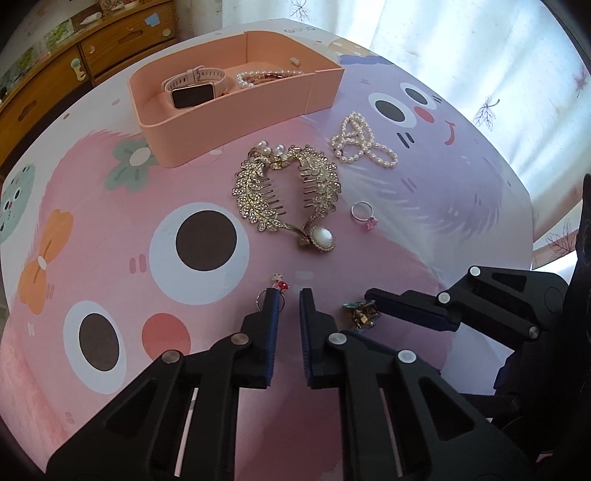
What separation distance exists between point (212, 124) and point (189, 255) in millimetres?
94

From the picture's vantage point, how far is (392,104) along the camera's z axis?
235 millimetres

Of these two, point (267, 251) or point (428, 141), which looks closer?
point (267, 251)

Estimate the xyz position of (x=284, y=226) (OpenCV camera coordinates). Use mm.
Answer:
(-3, -4, 147)

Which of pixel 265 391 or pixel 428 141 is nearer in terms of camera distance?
pixel 265 391

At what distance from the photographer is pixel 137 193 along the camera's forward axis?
0.146m

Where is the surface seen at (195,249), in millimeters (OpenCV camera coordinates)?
(-60, 11, 137)

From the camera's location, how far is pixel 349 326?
13.0 centimetres

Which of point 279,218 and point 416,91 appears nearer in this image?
point 279,218

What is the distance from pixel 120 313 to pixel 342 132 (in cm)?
22.6

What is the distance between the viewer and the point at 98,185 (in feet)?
0.470

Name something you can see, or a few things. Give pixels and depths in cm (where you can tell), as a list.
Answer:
- pink box (236,122): 15.9 cm
- pearl bracelet (258,75)
- curtain (461,55)
- gold leaf hair comb (288,192): 16.1 cm
- pink-stone ring (364,217)
- red mushroom charm (279,286)

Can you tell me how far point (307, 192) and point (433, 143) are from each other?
0.622 ft

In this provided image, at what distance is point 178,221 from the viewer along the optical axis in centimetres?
14.2

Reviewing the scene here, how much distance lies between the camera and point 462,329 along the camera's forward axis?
0.137 m

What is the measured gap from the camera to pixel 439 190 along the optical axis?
0.187 m

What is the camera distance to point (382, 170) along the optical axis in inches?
7.21

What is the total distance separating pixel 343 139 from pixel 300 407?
0.205 meters
